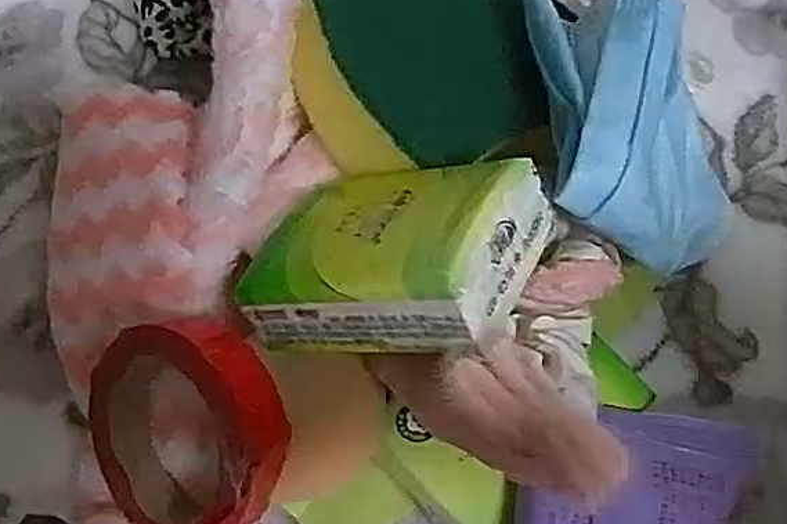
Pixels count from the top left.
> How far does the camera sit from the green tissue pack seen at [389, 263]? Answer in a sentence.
The green tissue pack seen at [389, 263] has a depth from the camera of 18.1 centimetres.
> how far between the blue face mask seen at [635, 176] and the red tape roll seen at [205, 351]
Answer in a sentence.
From the blue face mask seen at [635, 176] to the red tape roll seen at [205, 351] it is 11.1 centimetres.
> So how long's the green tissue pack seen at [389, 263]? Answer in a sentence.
The real-world length of the green tissue pack seen at [389, 263] comes to approximately 7.3 centimetres.
